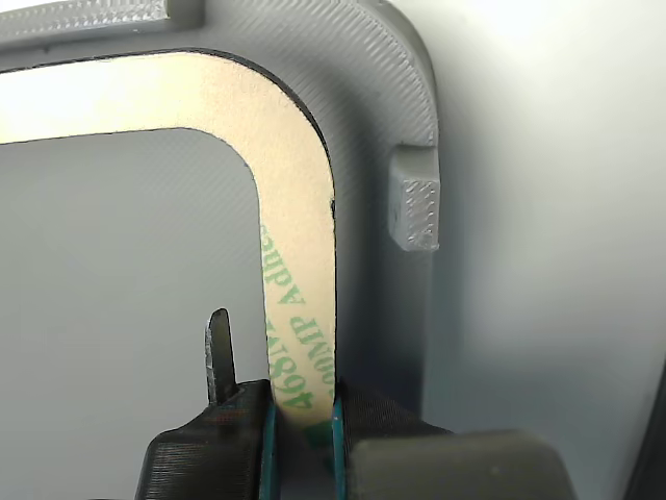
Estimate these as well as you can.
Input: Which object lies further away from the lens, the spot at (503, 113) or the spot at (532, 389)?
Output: The spot at (532, 389) is further away.
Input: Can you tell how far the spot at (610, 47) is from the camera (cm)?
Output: Roughly 16.6 cm from the viewpoint.
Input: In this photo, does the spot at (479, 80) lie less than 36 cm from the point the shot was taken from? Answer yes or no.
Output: yes
